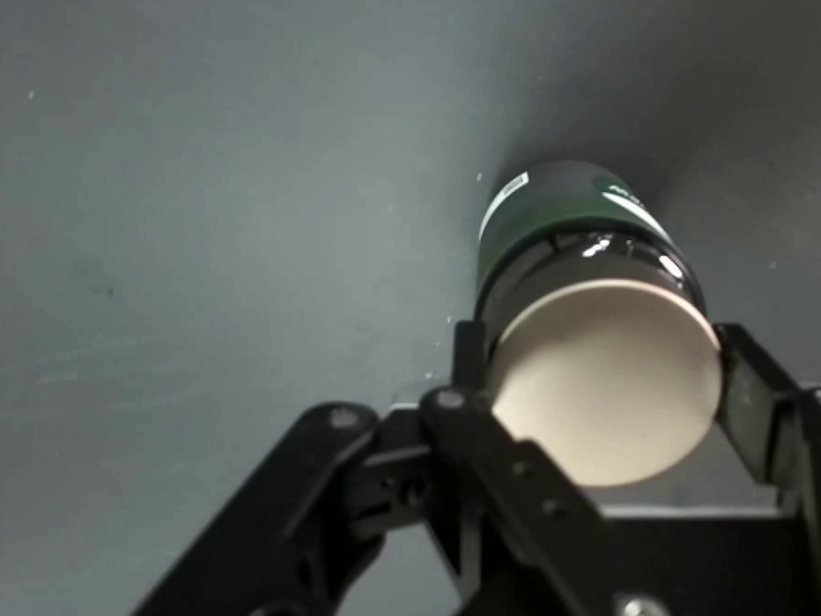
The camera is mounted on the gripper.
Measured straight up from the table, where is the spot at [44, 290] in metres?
0.000
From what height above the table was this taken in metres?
0.272
